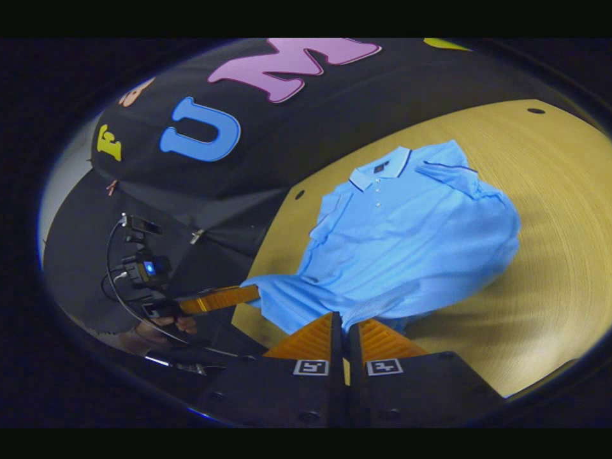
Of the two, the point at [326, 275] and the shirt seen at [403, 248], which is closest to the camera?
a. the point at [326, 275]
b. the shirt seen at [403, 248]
b
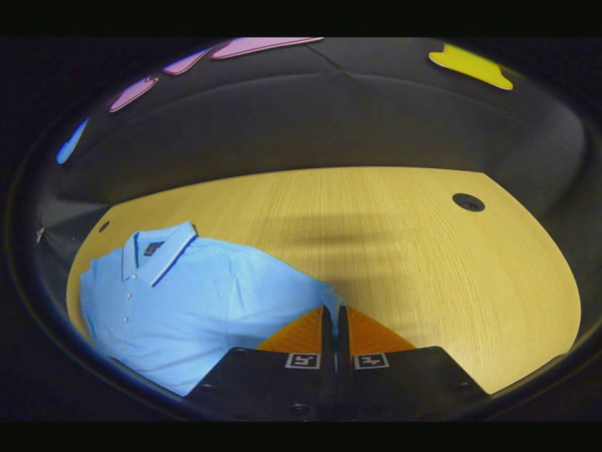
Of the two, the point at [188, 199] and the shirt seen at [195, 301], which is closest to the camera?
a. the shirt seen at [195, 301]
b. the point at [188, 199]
a
